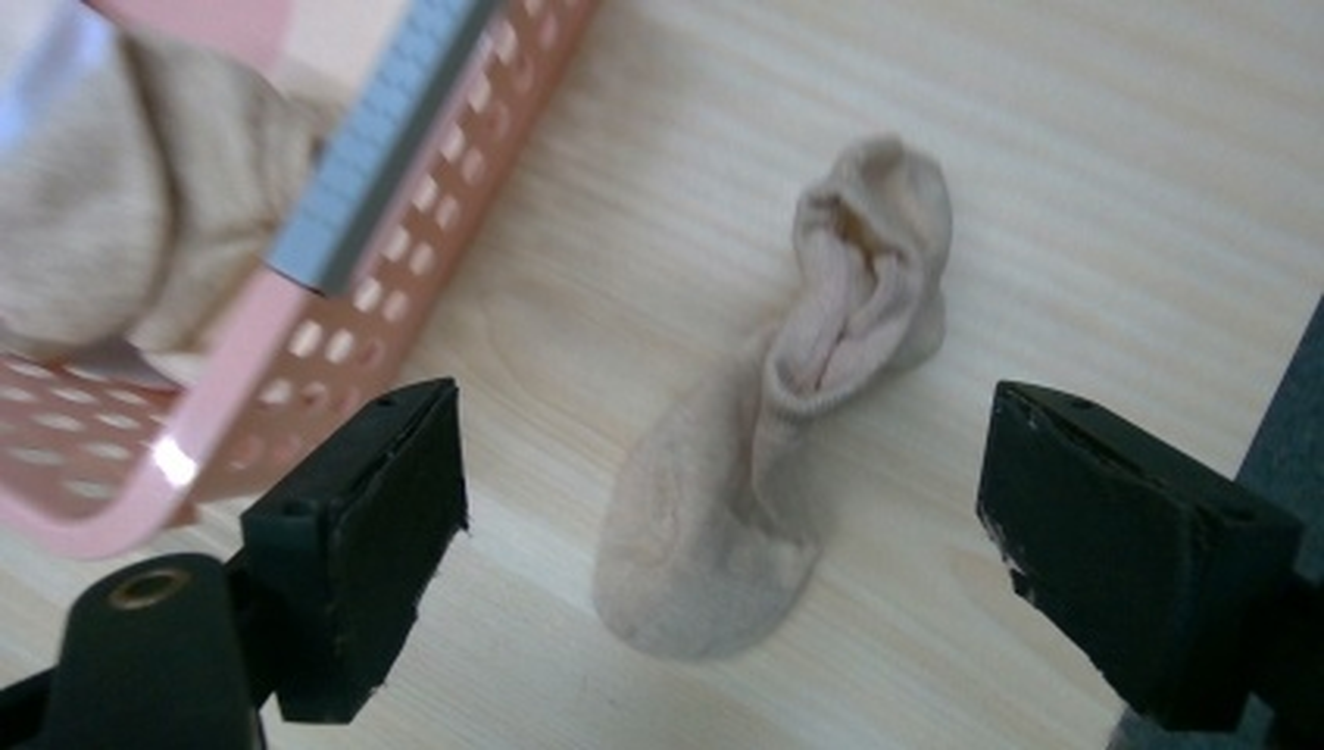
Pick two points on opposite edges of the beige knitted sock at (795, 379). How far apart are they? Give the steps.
Actual span ~ 16.0 cm
Opposite edges: (644, 648), (920, 158)
Apparent span = sqrt((920 - 644)**2 + (648 - 158)**2) = 562 px
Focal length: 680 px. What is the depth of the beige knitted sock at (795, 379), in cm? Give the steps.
Distance = focal length * actual span / apparent span = 680 * 16.0 / 562 = 19.4 cm
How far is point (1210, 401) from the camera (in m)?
0.19
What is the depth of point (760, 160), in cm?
20.5
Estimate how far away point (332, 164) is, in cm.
12.9
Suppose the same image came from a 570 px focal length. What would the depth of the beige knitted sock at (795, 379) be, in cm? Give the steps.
Distance = focal length * actual span / apparent span = 570 * 16.0 / 562 = 16.2 cm
